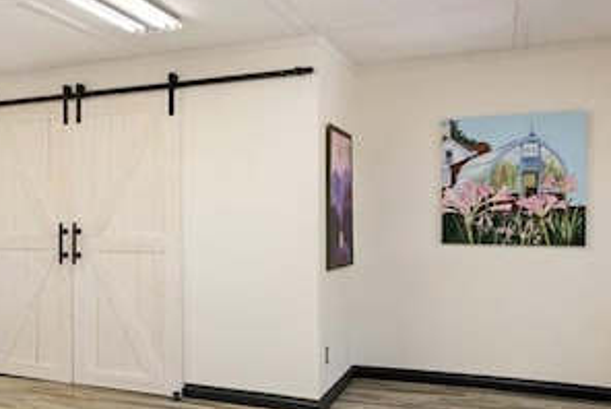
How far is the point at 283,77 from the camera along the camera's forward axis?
4.72 meters

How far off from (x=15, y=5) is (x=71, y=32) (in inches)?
23.1

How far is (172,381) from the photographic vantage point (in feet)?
15.9

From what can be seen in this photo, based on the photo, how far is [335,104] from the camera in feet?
16.8

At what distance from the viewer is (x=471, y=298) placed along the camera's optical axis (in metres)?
5.44

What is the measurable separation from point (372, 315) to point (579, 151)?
1990 millimetres

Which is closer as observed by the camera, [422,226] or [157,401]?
[157,401]

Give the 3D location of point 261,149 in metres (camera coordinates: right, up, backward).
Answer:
(-0.34, 0.39, -4.77)

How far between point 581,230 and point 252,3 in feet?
9.91

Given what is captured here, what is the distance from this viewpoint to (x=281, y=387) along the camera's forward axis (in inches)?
183

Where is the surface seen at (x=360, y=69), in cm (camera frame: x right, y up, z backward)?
(42, 113, -572)

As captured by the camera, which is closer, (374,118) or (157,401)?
(157,401)

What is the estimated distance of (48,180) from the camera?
17.3 feet

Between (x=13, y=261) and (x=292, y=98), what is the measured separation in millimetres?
2797

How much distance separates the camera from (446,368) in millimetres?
5475

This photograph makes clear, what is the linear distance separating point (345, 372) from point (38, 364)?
2584mm

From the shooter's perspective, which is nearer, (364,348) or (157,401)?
(157,401)

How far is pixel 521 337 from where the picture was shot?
17.5 ft

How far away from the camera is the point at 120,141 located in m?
5.08

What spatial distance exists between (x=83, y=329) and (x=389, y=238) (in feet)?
8.73

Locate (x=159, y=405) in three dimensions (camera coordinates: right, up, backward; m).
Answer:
(-1.07, -1.48, -4.58)
